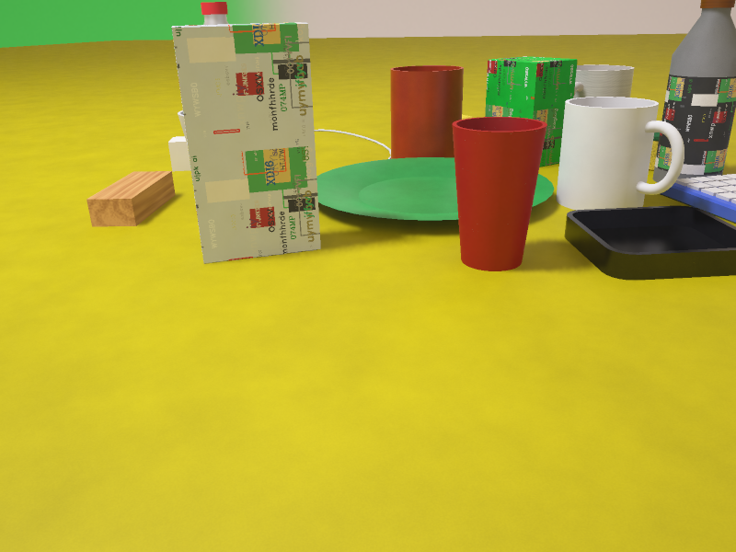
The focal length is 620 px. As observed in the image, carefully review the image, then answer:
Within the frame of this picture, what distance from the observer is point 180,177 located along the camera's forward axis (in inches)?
29.70

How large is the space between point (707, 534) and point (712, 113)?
52.1 cm

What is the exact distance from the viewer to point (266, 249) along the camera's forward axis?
49.5 cm

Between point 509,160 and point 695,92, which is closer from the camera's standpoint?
point 509,160

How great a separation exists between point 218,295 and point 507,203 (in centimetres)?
21.0

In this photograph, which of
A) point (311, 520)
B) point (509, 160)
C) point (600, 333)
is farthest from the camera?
point (509, 160)

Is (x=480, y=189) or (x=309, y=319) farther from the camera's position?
(x=480, y=189)

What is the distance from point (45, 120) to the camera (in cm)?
122.3

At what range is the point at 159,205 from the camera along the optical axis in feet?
2.079

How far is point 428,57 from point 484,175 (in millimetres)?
2418

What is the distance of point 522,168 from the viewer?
0.423 metres

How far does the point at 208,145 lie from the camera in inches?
17.82

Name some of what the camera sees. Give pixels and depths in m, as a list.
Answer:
- box [249,137]: 0.459 m
- block [131,199]: 0.568 m
- mug [425,109]: 0.738 m

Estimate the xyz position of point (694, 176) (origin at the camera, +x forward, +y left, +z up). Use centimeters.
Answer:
(64.7, -34.0, 10.4)

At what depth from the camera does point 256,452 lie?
27.4 centimetres

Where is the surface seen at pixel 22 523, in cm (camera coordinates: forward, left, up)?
(23.8, 13.2, -9.5)

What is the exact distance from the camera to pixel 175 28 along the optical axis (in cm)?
41.9

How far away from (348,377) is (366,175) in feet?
1.340
